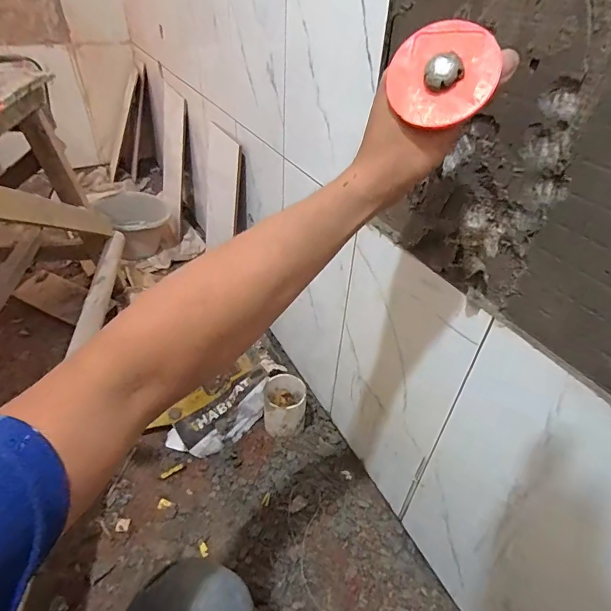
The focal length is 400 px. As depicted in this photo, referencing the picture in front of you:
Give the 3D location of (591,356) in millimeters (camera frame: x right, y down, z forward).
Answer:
(248, 44, 352)

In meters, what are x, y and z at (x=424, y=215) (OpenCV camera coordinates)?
(0.142, -0.108, 0.484)

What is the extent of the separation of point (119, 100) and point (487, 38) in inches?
81.24

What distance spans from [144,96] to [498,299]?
5.815 feet

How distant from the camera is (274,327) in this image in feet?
3.68

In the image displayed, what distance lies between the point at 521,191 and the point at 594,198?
6.3 cm

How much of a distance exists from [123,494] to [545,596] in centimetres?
73.7

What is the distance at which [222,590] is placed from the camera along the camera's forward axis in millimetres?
408

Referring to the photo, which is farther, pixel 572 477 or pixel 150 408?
pixel 572 477

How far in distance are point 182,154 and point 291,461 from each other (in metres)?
1.07

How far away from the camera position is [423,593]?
0.67m

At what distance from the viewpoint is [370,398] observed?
69.8 centimetres

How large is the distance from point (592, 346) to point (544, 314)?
50 millimetres

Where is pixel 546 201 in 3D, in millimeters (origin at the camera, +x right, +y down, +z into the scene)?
(210, -91, 353)

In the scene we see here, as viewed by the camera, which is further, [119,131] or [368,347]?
[119,131]

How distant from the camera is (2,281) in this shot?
0.94 meters

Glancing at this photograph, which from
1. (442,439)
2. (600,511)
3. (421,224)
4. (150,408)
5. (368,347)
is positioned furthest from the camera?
(368,347)

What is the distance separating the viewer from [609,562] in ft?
1.26

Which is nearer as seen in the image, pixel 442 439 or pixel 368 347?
pixel 442 439

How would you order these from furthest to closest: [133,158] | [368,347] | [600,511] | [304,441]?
1. [133,158]
2. [304,441]
3. [368,347]
4. [600,511]

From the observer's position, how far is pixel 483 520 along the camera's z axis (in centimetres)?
52.8

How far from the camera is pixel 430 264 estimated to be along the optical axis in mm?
488

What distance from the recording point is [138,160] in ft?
6.17
